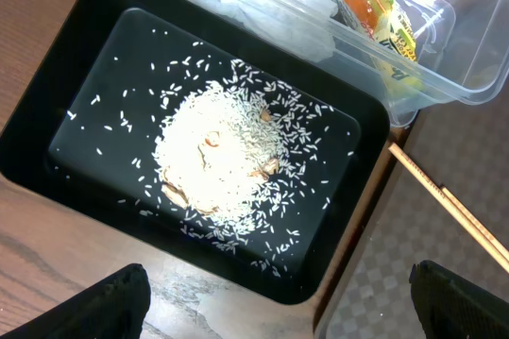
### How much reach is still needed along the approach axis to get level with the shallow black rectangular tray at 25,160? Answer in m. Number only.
0.157

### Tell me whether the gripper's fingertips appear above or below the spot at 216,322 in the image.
above

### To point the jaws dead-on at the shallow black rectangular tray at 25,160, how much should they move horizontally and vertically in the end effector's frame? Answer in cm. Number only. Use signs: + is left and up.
[20.8, -3.0]

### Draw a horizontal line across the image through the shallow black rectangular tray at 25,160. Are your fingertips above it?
no

